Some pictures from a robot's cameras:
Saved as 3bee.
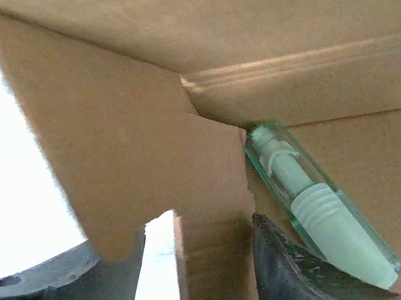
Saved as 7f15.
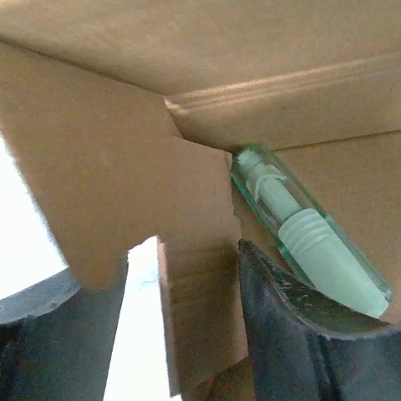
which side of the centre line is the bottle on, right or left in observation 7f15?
right

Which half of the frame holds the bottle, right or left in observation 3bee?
right

